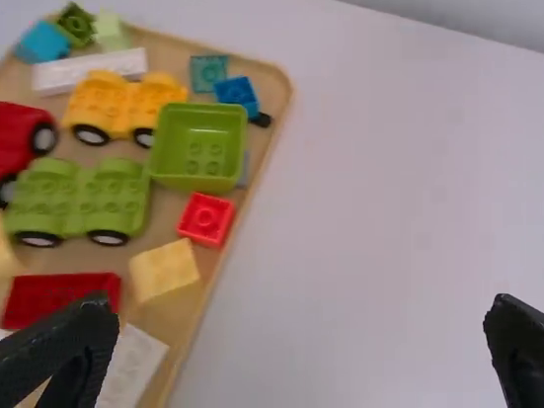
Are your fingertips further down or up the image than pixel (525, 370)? up
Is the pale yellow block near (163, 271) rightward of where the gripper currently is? no
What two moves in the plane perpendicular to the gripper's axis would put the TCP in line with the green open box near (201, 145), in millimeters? left 76 and down 40
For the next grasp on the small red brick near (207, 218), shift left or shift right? left
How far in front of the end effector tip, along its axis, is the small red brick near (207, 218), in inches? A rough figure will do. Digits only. 7
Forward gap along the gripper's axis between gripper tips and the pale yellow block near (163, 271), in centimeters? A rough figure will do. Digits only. 13
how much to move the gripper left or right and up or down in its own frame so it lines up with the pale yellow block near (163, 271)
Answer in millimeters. left 90 and down 97
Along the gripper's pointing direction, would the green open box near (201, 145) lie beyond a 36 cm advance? no
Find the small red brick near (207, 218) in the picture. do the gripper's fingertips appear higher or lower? lower
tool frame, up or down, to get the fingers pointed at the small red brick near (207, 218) down
